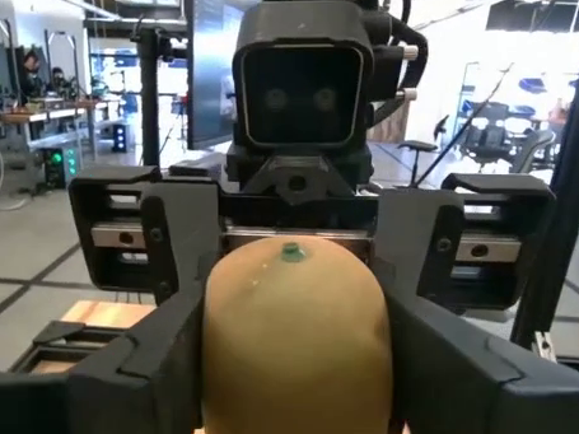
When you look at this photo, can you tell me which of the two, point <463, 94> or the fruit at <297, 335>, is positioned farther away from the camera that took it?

The more distant is point <463, 94>.

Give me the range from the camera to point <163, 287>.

The depth is 15.4 cm.

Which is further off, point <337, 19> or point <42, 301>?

Point <42, 301>, it's more distant.

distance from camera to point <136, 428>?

It's roughly 5.8 cm from the lens.

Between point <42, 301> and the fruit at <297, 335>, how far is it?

Best guess: 271.6 cm.

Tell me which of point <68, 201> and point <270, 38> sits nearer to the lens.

Point <270, 38> sits closer.

